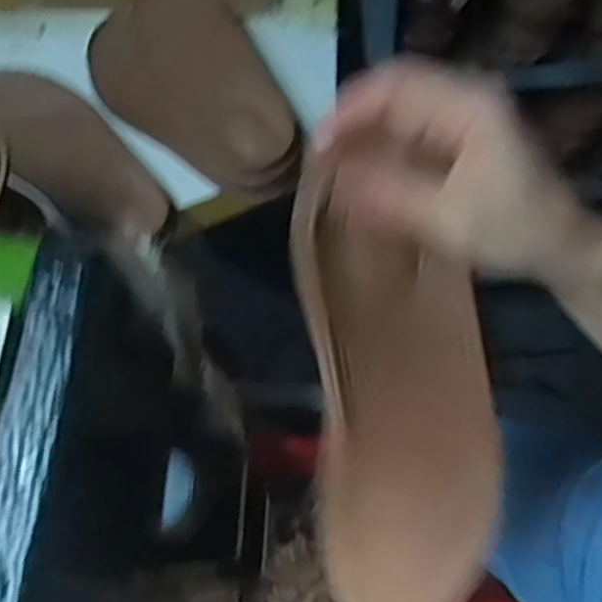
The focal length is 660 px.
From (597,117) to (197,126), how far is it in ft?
1.693

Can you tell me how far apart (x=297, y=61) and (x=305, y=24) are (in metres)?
0.040

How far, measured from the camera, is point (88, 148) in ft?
1.808

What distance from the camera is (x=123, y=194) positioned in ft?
1.779

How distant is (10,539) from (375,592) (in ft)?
0.951

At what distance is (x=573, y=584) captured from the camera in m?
0.513

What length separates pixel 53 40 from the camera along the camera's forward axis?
0.662 m

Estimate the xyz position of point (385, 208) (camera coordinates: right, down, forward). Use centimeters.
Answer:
(3.6, -3.8, 27.2)

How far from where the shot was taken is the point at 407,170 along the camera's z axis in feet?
0.888

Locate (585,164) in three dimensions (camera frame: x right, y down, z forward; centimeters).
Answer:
(40.4, -19.0, 91.0)

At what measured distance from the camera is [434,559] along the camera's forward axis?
1.117 feet

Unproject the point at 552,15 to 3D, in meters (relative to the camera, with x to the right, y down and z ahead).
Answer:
(0.265, -0.296, 0.682)

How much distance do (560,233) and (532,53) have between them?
52.9cm

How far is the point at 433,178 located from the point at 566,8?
0.516 m

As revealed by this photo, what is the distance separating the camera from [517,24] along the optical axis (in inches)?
27.56

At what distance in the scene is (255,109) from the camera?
1.744ft

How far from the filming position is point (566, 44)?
73.2 centimetres

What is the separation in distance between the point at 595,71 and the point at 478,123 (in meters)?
0.585
